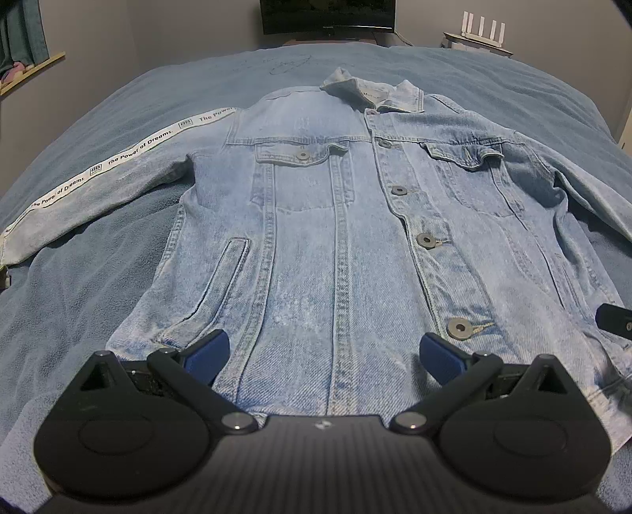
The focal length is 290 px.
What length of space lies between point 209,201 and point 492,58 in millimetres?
1008

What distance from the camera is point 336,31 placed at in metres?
1.274

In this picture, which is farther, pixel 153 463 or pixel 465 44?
pixel 465 44

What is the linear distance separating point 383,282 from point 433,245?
5.7 cm

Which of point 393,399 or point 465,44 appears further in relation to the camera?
point 465,44

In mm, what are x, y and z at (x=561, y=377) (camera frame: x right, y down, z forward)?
(76, 35, 66)

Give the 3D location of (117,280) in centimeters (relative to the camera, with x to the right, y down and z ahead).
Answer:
(-20.2, 1.4, 23.9)

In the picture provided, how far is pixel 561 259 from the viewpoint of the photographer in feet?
0.810

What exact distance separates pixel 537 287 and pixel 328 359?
0.185 metres

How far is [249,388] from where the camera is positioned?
166 mm

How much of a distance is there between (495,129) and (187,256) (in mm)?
456

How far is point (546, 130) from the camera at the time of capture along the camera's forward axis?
44.1 cm

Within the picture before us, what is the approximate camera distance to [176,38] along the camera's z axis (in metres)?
1.379

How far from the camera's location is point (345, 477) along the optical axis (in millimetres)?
44

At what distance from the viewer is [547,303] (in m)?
0.193

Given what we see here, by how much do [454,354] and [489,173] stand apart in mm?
341

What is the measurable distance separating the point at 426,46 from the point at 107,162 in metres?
1.787

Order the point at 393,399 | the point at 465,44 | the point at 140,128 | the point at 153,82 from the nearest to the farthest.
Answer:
the point at 393,399 → the point at 140,128 → the point at 153,82 → the point at 465,44

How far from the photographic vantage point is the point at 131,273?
9.58 inches

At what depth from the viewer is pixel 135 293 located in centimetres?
22.9

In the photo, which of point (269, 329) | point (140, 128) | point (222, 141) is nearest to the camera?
point (269, 329)

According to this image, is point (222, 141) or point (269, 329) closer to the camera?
point (269, 329)

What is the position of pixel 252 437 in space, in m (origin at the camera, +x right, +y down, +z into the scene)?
(-0.015, 0.037, 0.055)
